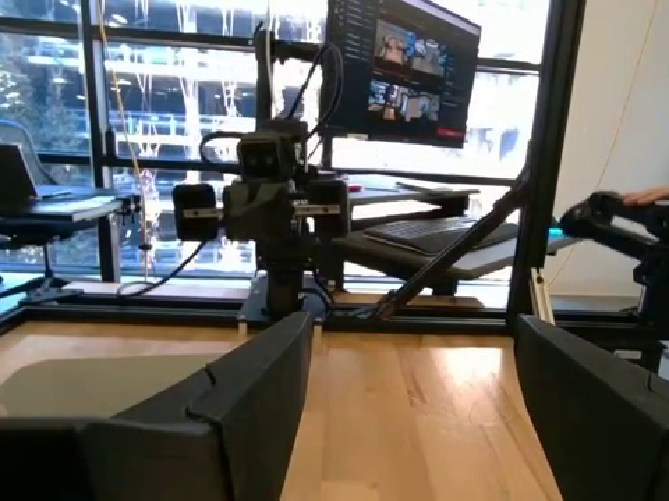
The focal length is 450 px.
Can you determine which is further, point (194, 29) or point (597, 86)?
point (194, 29)

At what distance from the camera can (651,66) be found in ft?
8.672

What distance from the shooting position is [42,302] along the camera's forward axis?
0.689 metres

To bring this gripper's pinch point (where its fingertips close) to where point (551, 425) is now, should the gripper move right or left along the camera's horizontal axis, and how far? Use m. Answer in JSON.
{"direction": "right", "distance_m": 0.024}

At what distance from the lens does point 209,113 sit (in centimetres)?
315.3

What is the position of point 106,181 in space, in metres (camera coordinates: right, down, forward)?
(-1.581, -0.480, 3.267)

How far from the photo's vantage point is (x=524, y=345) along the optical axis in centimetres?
9.6

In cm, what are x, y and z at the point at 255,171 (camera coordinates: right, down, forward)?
(-8.7, -8.8, 51.4)

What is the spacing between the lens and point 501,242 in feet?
2.918

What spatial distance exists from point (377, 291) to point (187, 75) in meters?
2.817

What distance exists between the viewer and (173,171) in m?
3.202

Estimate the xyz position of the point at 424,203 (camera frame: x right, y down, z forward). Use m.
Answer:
(0.271, -0.140, 1.339)

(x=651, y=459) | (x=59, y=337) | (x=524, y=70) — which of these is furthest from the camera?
(x=524, y=70)

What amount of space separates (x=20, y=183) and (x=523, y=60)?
2.961 metres

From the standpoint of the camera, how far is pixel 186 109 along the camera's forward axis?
315.3 centimetres

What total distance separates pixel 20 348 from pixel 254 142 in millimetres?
399

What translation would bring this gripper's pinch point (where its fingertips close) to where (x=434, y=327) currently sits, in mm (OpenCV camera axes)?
(133, 97, 565)

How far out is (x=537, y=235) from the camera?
0.634 m

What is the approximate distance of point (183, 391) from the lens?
0.225 ft

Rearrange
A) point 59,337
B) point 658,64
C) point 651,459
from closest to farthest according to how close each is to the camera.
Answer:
point 651,459
point 59,337
point 658,64

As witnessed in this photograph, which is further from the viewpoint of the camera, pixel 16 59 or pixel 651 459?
pixel 16 59

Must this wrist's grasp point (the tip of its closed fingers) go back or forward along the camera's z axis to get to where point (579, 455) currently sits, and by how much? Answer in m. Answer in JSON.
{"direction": "back", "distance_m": 0.033}

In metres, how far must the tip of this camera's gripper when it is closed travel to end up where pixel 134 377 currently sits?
0.362

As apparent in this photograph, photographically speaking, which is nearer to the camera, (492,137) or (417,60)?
(417,60)

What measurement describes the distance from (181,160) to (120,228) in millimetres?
1109

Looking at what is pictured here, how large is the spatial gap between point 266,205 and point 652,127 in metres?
3.210

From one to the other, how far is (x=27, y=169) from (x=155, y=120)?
1370 millimetres
